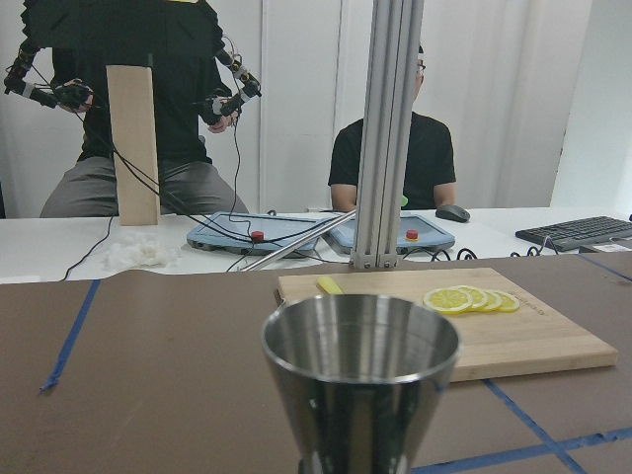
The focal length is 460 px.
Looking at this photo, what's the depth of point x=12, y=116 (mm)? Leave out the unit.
2118
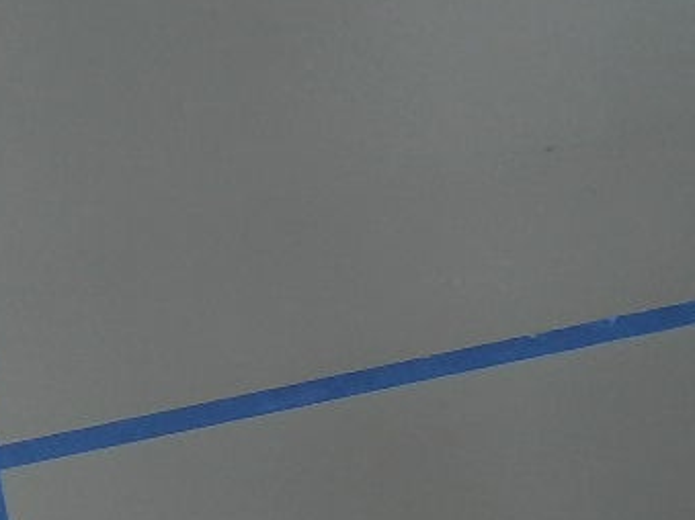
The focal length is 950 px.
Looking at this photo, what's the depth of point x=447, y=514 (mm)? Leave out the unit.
392
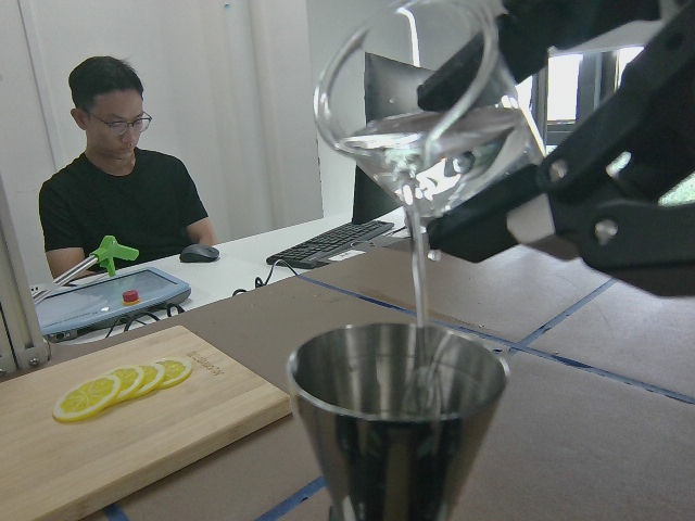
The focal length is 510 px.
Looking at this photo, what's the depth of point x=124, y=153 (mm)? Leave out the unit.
1519
